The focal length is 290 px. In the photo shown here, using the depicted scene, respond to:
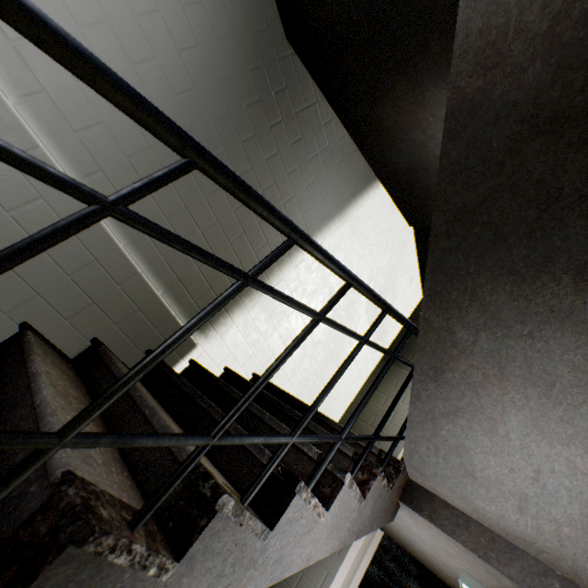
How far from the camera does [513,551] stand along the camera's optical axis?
4.93 feet

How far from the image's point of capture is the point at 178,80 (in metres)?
1.90

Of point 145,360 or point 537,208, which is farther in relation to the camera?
point 537,208

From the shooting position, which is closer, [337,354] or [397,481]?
[397,481]

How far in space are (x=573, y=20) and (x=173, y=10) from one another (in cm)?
204

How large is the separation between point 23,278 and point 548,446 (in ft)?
8.57

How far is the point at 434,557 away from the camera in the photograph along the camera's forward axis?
2.22 meters

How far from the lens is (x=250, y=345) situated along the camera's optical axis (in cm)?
273

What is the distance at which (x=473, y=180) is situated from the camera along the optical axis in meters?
1.27

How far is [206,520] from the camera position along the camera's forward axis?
0.79 metres

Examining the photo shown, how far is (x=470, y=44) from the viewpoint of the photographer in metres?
1.20

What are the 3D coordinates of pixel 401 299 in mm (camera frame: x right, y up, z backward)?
(1744, -82, -4789)

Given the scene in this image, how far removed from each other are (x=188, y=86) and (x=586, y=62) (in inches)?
79.6

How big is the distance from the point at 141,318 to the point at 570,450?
2.35 meters

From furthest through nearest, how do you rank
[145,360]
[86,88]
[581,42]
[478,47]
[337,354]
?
[337,354]
[86,88]
[478,47]
[581,42]
[145,360]

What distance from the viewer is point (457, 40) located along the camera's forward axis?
123cm

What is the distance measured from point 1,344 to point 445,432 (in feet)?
7.71

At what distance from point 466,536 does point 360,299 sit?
2.64 meters

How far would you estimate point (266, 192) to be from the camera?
2.54 m

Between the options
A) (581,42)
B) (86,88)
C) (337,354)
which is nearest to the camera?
(581,42)

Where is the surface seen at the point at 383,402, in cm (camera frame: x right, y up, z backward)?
(124, -151, -407)

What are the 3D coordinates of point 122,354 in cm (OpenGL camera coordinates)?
(-115, -40, -196)

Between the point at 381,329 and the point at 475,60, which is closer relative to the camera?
the point at 475,60
